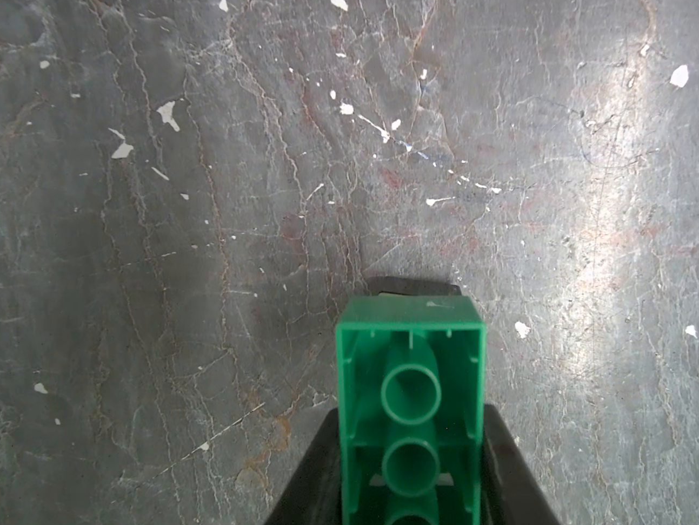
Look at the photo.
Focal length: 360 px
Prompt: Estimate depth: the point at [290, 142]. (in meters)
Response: 0.148

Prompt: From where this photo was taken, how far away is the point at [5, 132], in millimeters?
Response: 170

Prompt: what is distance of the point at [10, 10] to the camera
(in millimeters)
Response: 158

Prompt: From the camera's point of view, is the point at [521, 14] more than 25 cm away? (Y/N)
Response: N

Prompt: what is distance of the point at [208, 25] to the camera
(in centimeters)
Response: 14.4

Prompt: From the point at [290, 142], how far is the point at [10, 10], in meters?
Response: 0.117

